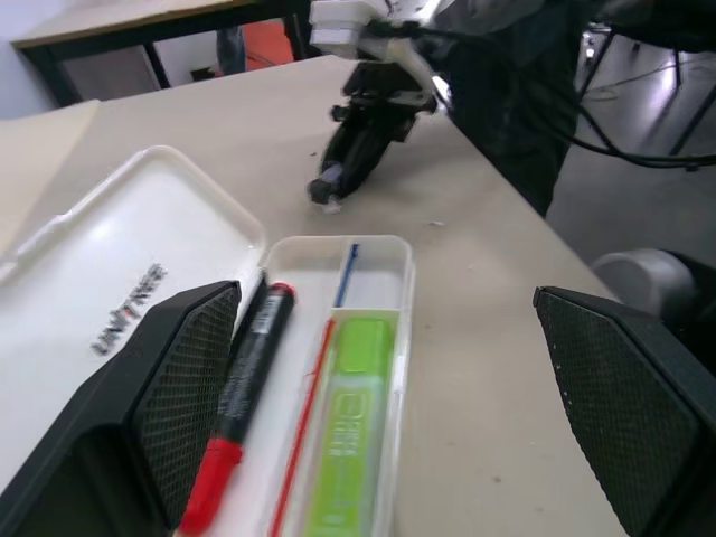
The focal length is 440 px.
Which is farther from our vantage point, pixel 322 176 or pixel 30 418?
pixel 322 176

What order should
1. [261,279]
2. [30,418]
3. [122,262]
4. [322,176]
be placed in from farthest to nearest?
[322,176], [261,279], [122,262], [30,418]

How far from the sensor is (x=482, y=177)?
34.6 cm

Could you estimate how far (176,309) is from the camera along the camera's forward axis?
7.7 cm

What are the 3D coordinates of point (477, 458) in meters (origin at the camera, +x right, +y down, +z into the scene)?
(0.048, 0.076, 0.176)

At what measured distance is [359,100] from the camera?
0.331 m

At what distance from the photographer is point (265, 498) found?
6.78 inches

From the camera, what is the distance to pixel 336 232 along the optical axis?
1.036ft

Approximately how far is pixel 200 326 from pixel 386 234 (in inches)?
9.19

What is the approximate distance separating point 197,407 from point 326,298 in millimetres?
183

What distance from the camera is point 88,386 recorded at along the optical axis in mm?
62

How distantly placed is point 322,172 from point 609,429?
11.06 inches

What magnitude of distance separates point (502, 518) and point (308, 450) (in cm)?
8.0

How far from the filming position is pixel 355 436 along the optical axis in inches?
7.01

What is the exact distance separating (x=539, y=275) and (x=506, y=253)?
0.027 metres

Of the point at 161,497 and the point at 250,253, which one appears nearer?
the point at 161,497

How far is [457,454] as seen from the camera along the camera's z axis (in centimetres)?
17.9

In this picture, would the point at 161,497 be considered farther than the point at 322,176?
No

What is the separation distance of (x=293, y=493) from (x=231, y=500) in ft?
0.084

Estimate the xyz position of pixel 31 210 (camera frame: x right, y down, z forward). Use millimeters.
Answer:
(-315, -57, 424)

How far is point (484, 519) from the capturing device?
15.8 centimetres

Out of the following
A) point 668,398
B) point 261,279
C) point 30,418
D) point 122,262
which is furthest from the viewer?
point 261,279

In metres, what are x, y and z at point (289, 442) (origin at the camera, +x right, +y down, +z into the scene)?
(-0.029, 0.075, 0.191)
